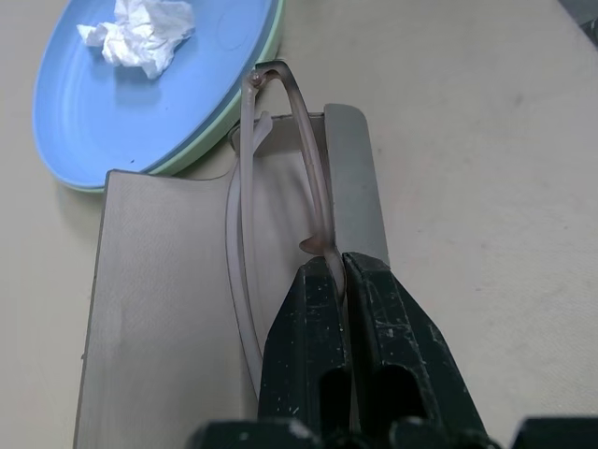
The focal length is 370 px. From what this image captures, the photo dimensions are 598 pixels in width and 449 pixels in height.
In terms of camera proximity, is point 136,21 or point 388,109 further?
point 136,21

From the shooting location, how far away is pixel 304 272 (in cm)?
8.6

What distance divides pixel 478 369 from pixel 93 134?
226 millimetres

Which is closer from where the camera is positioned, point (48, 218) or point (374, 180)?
point (374, 180)

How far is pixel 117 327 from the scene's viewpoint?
0.125m

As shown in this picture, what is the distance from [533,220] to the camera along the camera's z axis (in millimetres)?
124

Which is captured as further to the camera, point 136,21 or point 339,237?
point 136,21

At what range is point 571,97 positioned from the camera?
13.0 cm

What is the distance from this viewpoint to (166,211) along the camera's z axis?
152mm

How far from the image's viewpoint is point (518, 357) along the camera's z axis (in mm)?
115

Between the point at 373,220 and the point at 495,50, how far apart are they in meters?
0.089

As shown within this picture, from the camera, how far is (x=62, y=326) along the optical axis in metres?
0.196

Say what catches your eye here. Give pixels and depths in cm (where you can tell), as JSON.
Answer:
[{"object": "pale green plate", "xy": [201, 151], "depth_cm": 17.9}, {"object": "glasses", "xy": [313, 162]}]

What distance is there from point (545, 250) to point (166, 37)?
215 mm

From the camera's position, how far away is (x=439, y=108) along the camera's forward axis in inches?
5.81

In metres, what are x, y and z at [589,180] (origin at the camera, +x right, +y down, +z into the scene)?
(0.097, -0.016, 0.121)

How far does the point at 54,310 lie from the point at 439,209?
0.676 feet

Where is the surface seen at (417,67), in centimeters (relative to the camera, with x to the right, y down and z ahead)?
(5.1, -6.9, 15.6)
